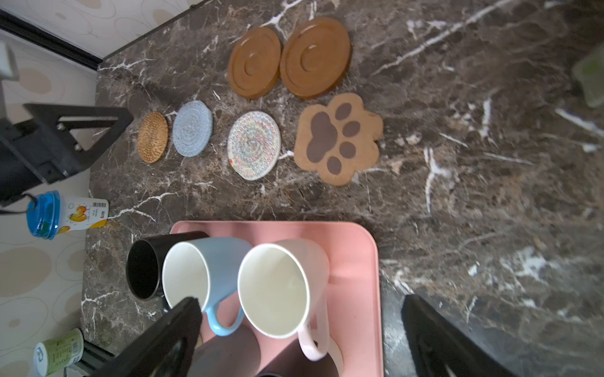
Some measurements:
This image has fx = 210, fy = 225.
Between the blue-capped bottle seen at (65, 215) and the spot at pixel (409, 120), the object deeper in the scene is the blue-capped bottle seen at (65, 215).
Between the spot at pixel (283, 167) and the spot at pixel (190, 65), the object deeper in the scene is the spot at pixel (190, 65).
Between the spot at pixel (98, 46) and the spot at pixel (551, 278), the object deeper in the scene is the spot at pixel (98, 46).
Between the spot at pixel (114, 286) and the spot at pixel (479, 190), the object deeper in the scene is the spot at pixel (114, 286).
